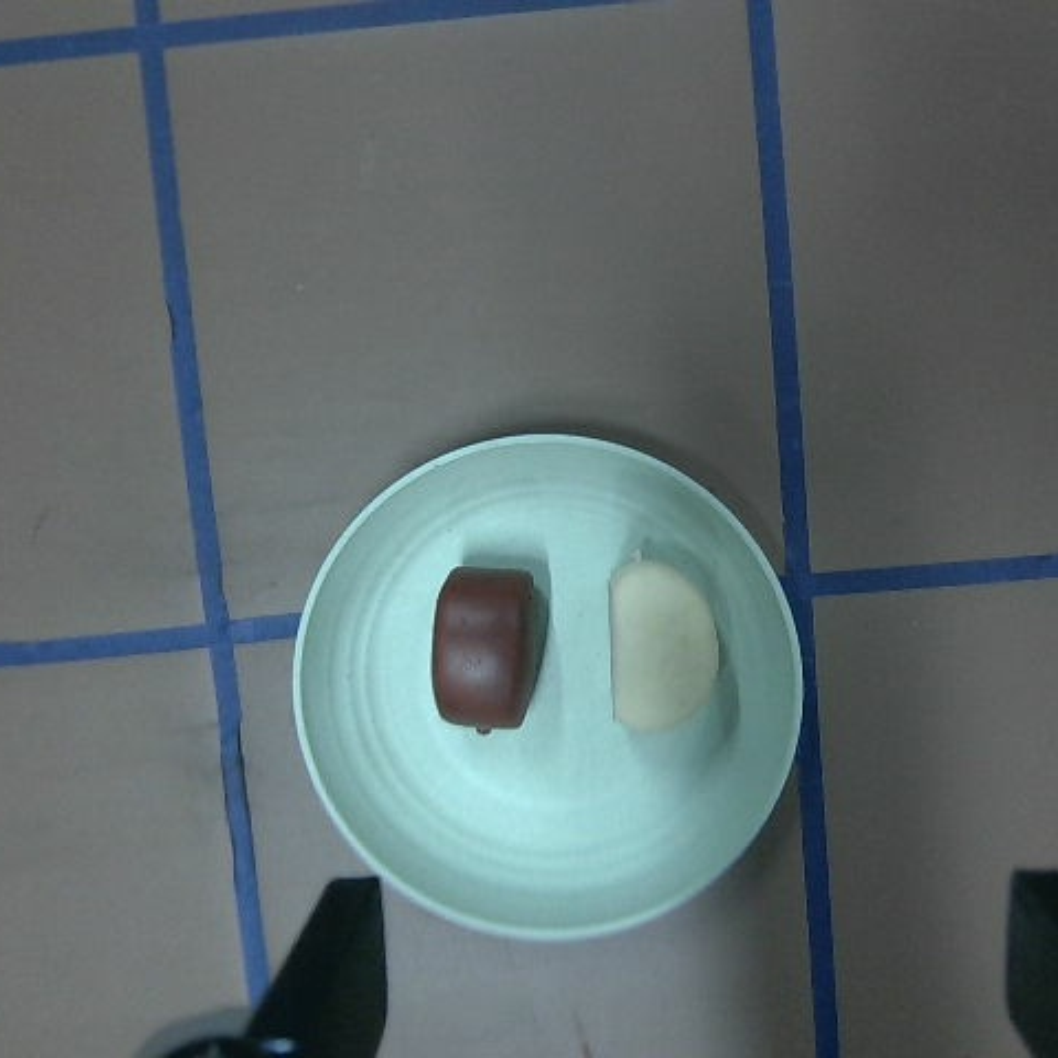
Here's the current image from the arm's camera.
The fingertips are 0.265 metres off the tabletop.
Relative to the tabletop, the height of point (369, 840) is 0.023 metres.
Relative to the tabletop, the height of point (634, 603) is 0.025 metres.
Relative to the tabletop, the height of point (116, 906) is 0.000 metres.
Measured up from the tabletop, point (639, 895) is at 0.019 metres.
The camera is 0.420 metres above the tabletop.
